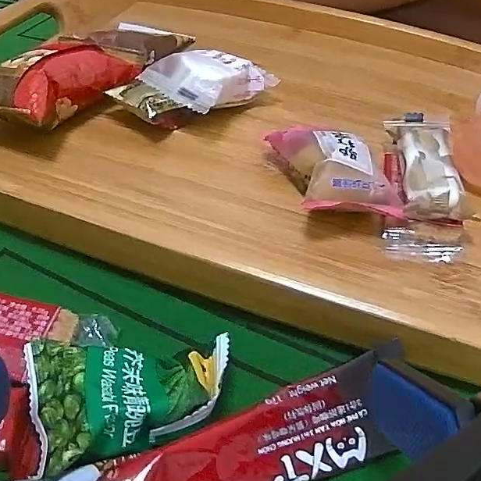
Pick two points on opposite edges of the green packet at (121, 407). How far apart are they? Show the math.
True span ≈ 5.7 cm
Edges: (28, 410), (216, 404)
Span in pixels = √((216 − 28)² + (410 − 404)²) = 188 px
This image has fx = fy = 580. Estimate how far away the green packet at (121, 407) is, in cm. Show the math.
Distance from the camera = focal length × true span ÷ span in pixels = 580 × 5.7 ÷ 188 = 17.6 cm
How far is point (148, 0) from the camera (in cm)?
43.2
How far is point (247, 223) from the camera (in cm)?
24.4
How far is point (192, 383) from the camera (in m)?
0.174
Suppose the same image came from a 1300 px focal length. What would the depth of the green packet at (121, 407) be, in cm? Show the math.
Distance from the camera = focal length × true span ÷ span in pixels = 1300 × 5.7 ÷ 188 = 39.4 cm
